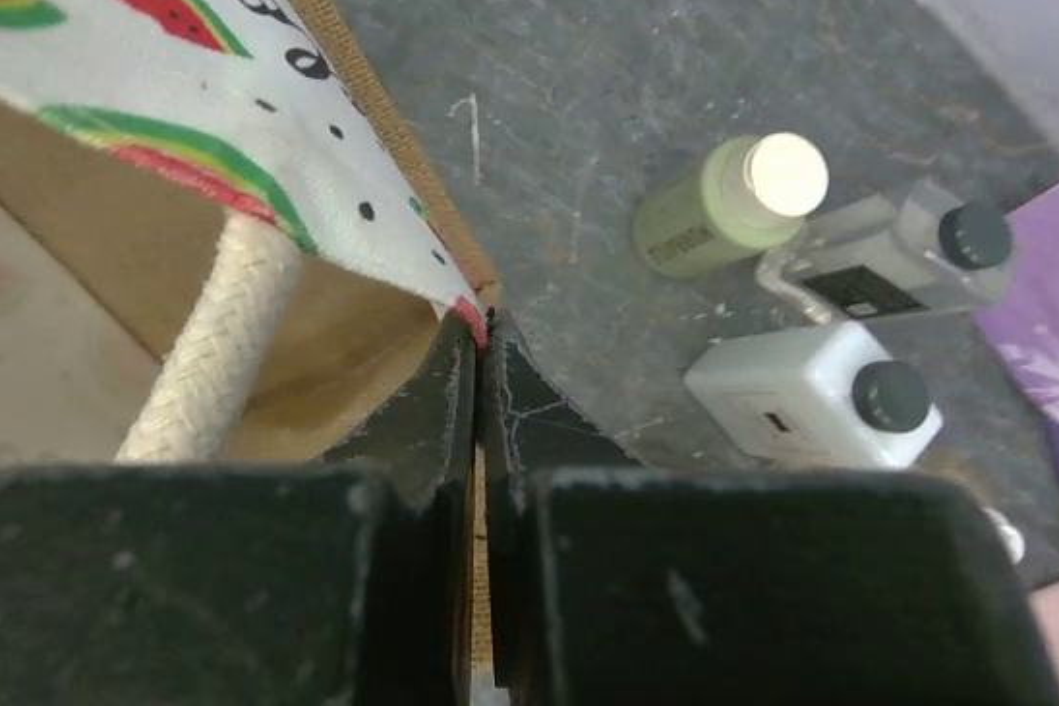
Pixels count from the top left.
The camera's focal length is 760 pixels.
is the slim yellowish bottle at (743, 202) over 26 millimetres wide
yes
Tell me how far into the scene the slim yellowish bottle at (743, 202) sits, measured from the camera.
418 millimetres
